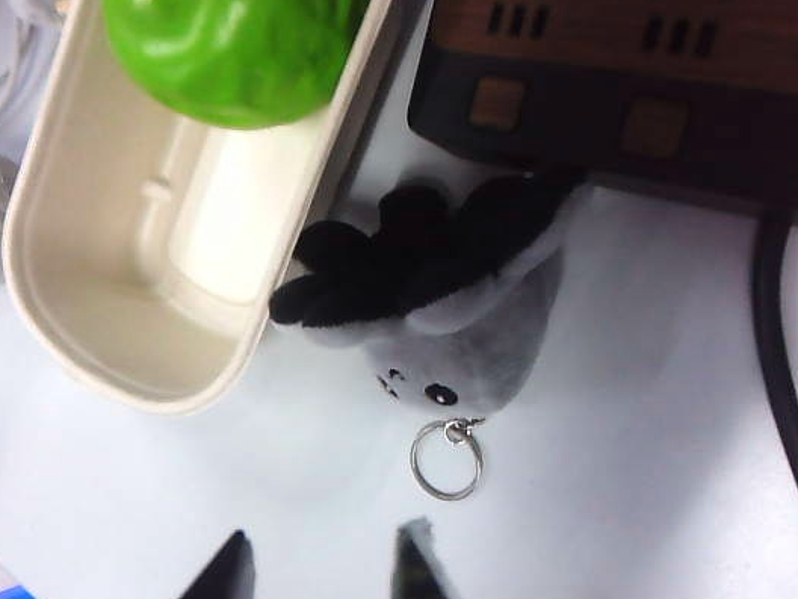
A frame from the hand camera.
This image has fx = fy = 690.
Q: How much reach is still needed along the approach axis to get level with the octopus at (475,332) in centimetres? Tell me briefly.
A: About 7.7 centimetres along the axis.
Q: How far should you strafe to line up with the octopus at (475,332) in centimetres? Tell me briefly.
A: I'd say 3.0 centimetres right.
